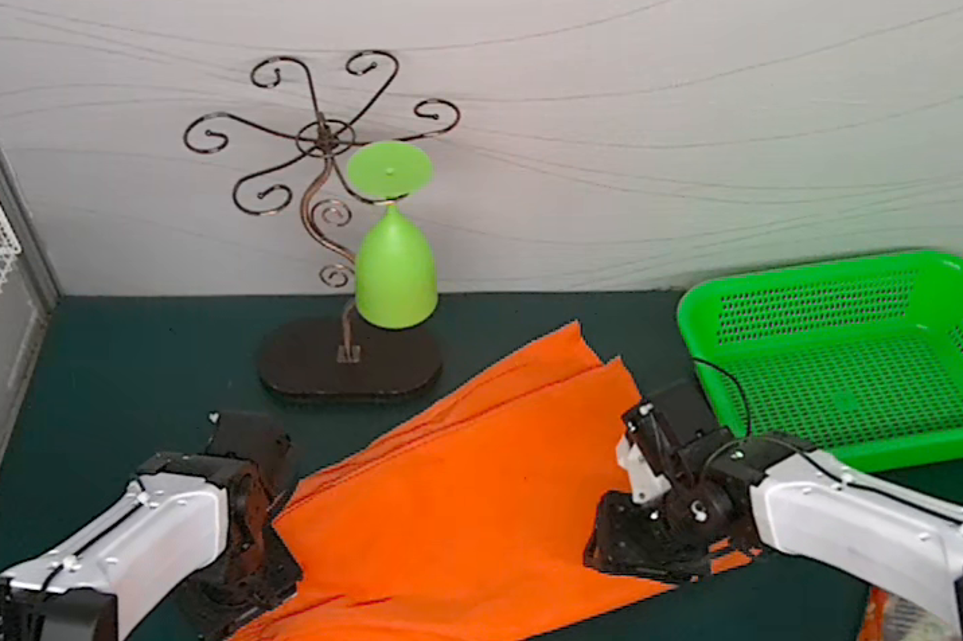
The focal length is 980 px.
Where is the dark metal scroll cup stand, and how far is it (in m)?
(350, 358), 1.150 m
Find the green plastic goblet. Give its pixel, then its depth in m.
(397, 285), 0.940 m
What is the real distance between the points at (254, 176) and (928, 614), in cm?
64.7
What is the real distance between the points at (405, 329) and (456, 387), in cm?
18.1
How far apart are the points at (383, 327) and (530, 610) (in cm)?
30.9
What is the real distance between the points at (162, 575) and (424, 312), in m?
0.452
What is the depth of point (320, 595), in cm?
94.5
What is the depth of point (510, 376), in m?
1.131
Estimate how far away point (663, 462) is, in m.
0.777
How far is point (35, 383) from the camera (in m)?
1.156
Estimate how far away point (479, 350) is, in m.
1.166
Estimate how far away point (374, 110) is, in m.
0.951
